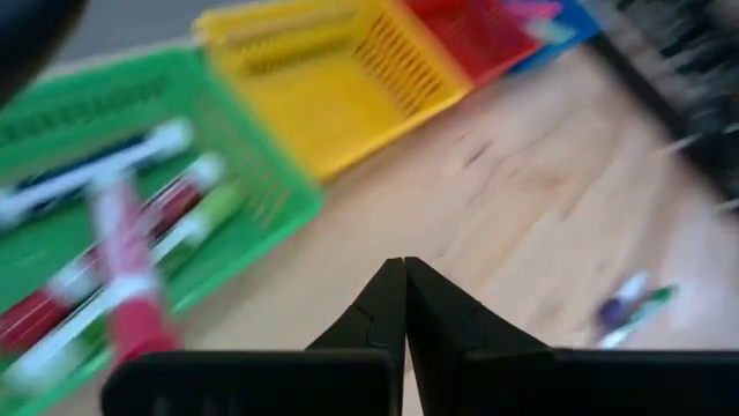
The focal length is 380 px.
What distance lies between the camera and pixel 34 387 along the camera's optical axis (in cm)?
14.4

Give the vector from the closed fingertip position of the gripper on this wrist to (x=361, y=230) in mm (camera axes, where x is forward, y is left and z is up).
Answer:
(147, 17, 6)

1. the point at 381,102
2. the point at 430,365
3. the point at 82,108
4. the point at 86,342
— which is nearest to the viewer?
the point at 430,365

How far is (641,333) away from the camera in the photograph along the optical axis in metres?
0.333

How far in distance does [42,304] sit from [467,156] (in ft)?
0.981

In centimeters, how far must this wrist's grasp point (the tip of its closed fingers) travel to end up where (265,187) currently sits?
11.9

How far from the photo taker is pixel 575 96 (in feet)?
1.547

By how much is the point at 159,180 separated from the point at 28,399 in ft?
0.362

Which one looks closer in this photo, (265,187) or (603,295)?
(265,187)

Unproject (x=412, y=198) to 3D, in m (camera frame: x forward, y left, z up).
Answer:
(0.287, -0.031, 0.010)

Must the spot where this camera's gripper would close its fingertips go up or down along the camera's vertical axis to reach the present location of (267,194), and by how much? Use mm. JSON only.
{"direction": "up", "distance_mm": 28}

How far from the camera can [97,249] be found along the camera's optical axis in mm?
169

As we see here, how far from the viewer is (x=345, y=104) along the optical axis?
29.6 cm

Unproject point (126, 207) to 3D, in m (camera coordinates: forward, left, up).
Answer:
(0.176, 0.117, 0.002)

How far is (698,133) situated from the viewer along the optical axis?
0.520 meters

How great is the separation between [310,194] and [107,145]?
11.0 centimetres

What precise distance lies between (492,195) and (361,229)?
13.4cm

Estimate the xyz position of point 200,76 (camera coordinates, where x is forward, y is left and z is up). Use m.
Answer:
(0.194, 0.090, 0.070)

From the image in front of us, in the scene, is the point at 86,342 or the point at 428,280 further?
the point at 86,342

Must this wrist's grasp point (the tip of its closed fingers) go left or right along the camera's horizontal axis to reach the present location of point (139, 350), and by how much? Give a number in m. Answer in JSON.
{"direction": "left", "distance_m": 0.088}

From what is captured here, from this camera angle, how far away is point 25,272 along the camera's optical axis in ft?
0.550

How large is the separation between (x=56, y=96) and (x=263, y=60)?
0.130 metres

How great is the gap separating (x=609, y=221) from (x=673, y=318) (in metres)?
0.109

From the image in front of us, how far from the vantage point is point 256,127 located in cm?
19.2

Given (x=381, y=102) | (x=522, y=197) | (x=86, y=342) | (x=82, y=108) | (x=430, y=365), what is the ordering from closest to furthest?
(x=430, y=365)
(x=86, y=342)
(x=82, y=108)
(x=381, y=102)
(x=522, y=197)

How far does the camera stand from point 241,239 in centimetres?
21.5

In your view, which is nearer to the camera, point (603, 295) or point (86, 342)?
point (86, 342)
